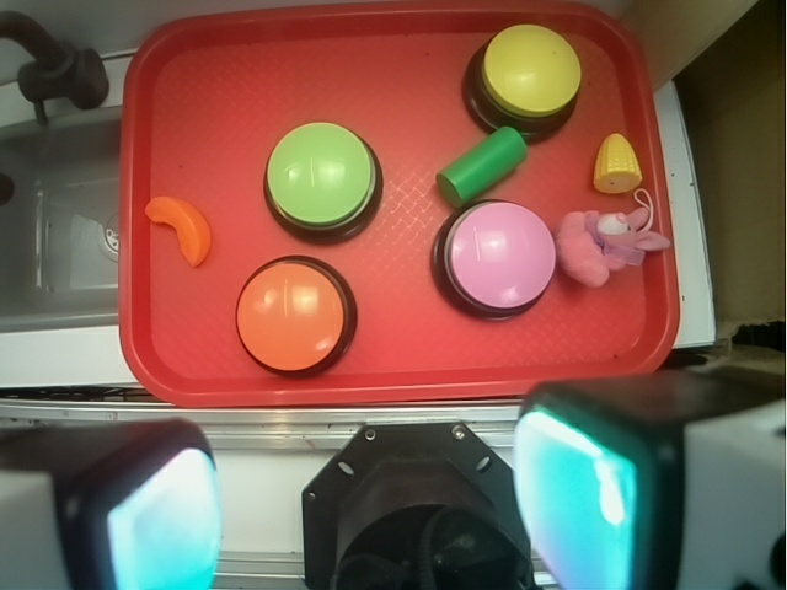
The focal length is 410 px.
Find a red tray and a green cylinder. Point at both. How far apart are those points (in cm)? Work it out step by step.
Red tray: at (160, 357), depth ≈ 29.8 cm
Green cylinder: at (480, 167), depth ≈ 28.1 cm
Offset across the image ≈ 27.0 cm
Depth offset = 29.8 − 28.1 = 1.7 cm
Straight-line distance = √(offset across the image² + depth offset²) = √(27.0² + 1.7²) = 27.1 cm
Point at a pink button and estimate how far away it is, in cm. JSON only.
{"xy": [498, 256], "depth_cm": 27.0}
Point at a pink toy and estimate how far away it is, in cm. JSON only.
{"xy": [597, 242], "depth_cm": 27.9}
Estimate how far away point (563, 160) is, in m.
0.308
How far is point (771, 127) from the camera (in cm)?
25.2
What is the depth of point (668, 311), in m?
0.286
